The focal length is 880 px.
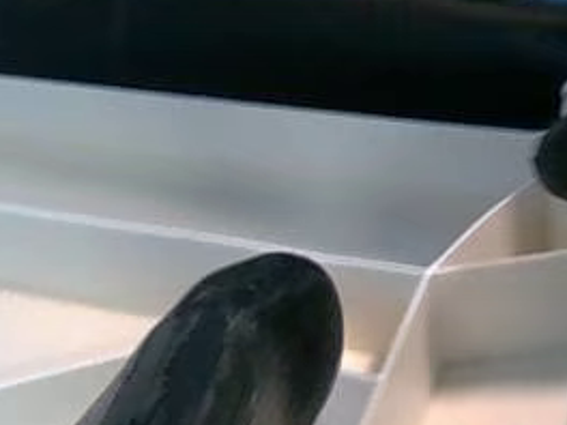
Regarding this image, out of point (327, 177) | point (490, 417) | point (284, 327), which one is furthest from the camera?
point (327, 177)

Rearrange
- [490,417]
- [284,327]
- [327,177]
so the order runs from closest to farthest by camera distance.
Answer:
[284,327] < [490,417] < [327,177]

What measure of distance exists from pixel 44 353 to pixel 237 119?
8.1cm

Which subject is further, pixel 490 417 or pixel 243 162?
pixel 243 162

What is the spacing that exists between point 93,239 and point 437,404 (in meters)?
0.10

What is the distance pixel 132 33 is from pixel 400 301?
5.75 inches

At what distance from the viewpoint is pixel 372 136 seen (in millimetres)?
238

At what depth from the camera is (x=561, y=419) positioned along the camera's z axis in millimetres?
176

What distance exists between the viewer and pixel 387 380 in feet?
0.59

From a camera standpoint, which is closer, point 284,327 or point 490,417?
point 284,327

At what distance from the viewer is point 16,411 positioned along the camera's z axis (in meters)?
0.20

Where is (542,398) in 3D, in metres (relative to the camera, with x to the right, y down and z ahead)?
(0.055, 0.040, 0.181)

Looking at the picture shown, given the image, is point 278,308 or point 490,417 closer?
point 278,308

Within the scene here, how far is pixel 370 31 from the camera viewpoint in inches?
10.21

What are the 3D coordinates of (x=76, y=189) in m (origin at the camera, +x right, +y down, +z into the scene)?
(-0.061, -0.006, 0.277)

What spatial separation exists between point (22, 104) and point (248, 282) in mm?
209

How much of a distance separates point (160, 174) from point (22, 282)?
0.05 m

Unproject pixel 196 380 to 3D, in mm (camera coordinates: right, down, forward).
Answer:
(-7, 13, 71)

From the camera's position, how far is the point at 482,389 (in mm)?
188

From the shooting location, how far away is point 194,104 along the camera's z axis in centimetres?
25.7

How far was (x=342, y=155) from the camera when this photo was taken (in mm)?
243

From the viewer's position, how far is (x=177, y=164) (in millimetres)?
265

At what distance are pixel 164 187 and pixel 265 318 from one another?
184 mm
